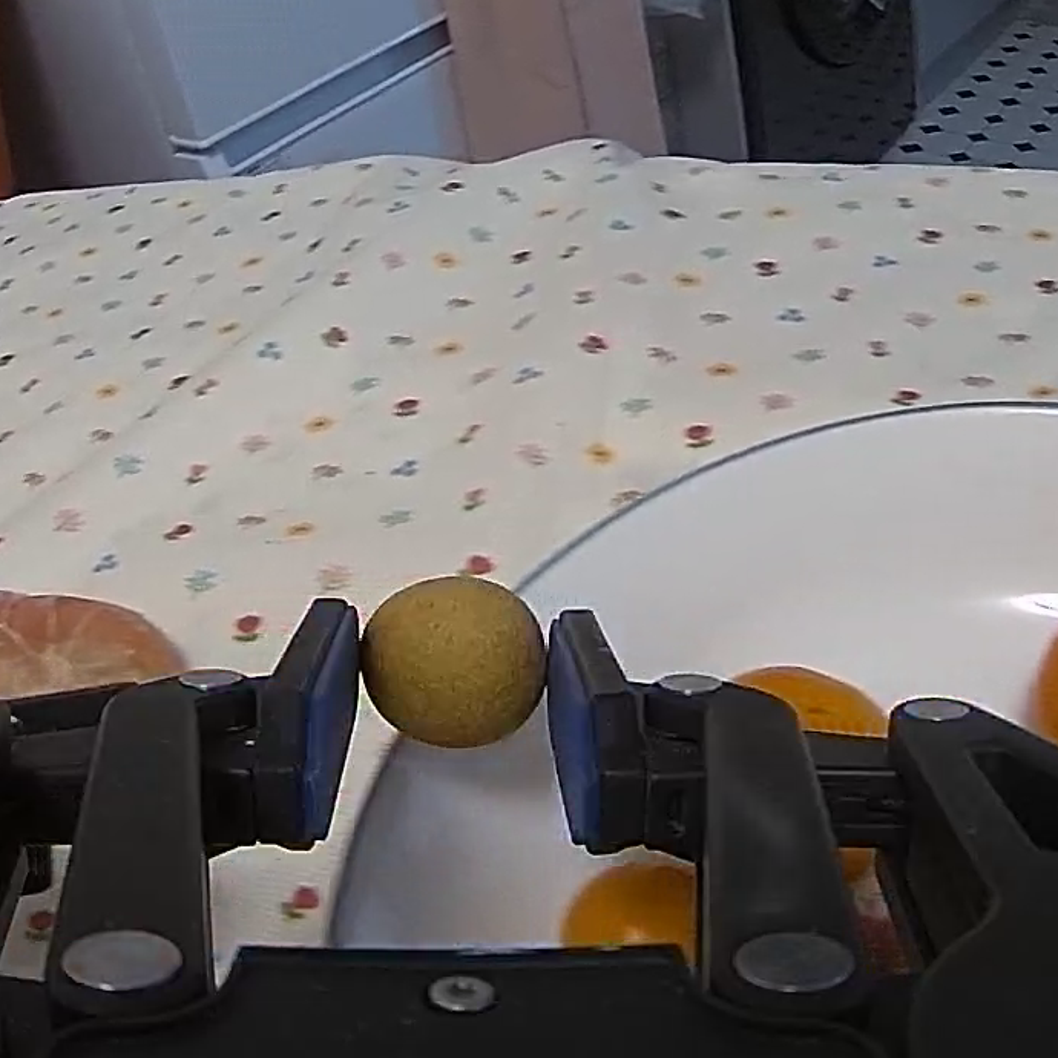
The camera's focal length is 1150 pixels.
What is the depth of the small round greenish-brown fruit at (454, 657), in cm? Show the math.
True span ≈ 2.2 cm
Edge pixels: (454, 575), (454, 749)
Span in the image = 749 - 575 = 174 px
Depth = focal length · true span / span in the image = 1150 · 2.2 / 174 = 14.5 cm
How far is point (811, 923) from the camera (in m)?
0.060
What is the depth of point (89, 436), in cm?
34.5
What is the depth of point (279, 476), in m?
0.310
